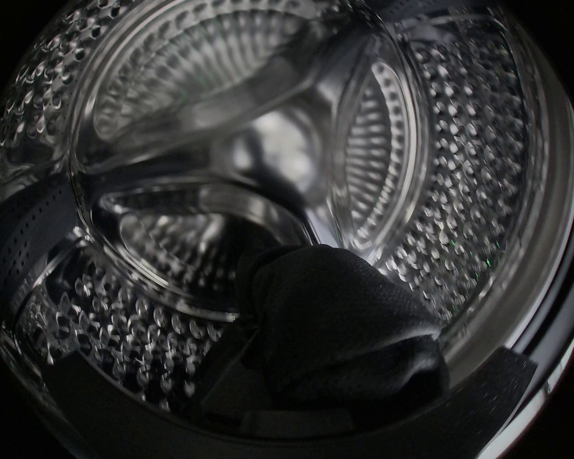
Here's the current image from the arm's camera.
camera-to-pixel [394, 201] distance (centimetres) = 23.7
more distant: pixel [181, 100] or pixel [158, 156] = pixel [158, 156]
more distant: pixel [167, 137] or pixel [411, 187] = pixel [411, 187]
